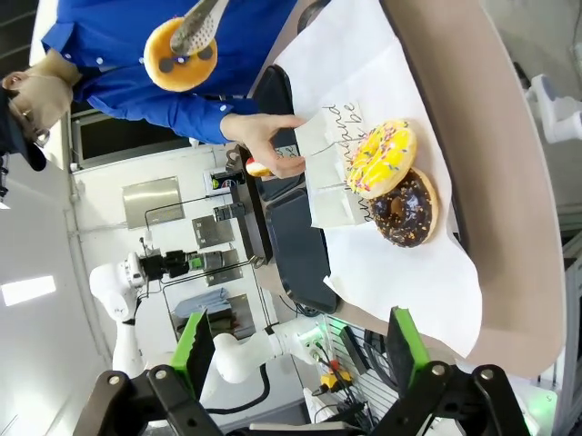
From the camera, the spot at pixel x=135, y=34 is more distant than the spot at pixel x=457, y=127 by two hundred thirty-nine millimetres.
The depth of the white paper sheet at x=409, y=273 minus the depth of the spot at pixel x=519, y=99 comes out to one hundred fifty-eight millimetres.
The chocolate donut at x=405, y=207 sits three hundred forty-nine millimetres from the camera.
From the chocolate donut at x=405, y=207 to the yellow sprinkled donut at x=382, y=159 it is sixty millimetres.
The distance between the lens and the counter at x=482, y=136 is two hundred eighty-three millimetres.
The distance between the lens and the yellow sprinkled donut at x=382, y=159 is three hundred thirty-three millimetres.
